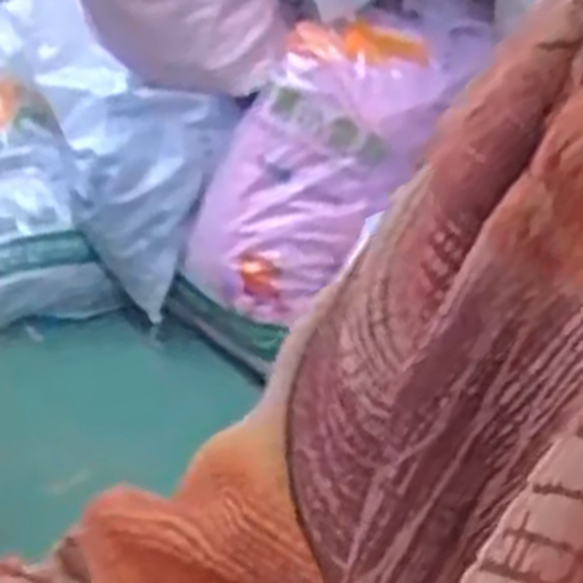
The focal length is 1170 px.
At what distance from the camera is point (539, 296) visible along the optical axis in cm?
23.1

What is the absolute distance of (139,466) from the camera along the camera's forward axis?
158.5cm

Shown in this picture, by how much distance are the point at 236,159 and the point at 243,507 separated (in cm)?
129.2

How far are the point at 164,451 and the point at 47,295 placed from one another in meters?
0.29

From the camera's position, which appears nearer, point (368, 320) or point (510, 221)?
point (510, 221)

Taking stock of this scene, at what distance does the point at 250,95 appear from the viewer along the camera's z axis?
5.535 ft

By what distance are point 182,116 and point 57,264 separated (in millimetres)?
277

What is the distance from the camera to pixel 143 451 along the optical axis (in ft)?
5.28

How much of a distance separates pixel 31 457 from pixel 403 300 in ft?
4.81

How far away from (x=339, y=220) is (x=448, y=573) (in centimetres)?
135.0

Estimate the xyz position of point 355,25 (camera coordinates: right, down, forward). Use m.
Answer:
(0.082, -0.343, 1.539)

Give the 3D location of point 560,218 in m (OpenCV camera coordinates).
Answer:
(0.051, -0.014, 0.227)

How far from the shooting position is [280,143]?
1553 millimetres

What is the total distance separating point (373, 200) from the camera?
1598mm

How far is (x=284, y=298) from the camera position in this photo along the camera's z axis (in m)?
1.60

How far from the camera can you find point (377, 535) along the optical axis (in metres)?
0.25

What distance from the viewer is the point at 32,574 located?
1.118 ft

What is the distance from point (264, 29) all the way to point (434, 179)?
57.64 inches

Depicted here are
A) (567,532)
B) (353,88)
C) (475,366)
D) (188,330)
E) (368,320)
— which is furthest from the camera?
(188,330)

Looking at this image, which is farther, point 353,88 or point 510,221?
point 353,88

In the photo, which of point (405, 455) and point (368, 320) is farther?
point (368, 320)

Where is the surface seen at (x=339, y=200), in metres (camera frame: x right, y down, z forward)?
(0.063, -0.121, 1.585)

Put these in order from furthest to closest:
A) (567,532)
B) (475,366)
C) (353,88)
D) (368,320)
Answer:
(353,88)
(368,320)
(475,366)
(567,532)
